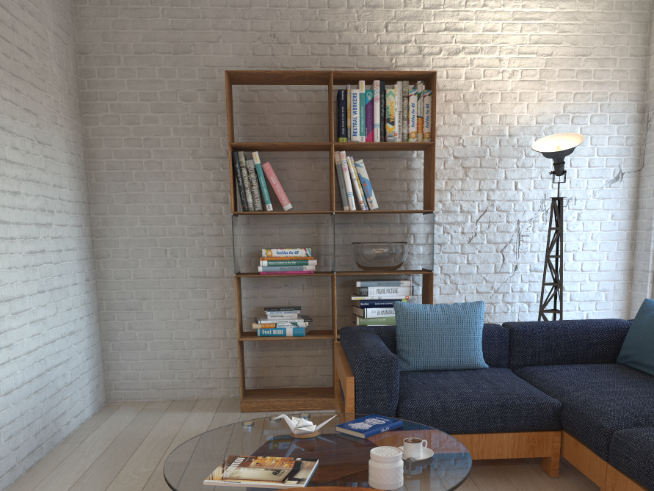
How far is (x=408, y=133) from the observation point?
4.36 metres

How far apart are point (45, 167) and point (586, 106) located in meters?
3.60

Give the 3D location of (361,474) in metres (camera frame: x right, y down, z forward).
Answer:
(0.11, 0.73, 1.97)

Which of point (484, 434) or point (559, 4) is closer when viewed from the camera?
point (484, 434)

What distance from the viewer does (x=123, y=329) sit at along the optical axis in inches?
182

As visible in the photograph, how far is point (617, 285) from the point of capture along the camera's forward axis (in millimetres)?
4772

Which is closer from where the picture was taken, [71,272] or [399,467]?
[399,467]

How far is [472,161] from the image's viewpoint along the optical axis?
471 centimetres

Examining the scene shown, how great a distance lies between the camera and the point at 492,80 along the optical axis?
471 centimetres

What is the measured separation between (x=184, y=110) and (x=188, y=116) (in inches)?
1.7

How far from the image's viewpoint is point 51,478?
3.07 metres

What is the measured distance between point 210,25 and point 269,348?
2.21 meters

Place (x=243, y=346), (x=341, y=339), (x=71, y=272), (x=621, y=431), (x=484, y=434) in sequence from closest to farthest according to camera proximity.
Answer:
(x=621, y=431)
(x=484, y=434)
(x=341, y=339)
(x=71, y=272)
(x=243, y=346)

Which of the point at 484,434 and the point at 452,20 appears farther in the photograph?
the point at 452,20

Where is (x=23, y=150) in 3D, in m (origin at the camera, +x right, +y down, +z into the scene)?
(-1.59, -0.48, 3.55)

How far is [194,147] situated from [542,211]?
2511mm

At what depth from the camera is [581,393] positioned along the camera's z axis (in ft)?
9.76

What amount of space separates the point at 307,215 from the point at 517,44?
73.2 inches

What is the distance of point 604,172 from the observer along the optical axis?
4.76 m

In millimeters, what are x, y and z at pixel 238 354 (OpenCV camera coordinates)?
(-592, 728, 4250)

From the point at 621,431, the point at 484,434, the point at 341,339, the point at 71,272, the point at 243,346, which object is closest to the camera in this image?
the point at 621,431

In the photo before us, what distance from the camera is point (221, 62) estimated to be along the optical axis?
4.63 metres

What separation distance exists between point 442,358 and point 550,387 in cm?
61
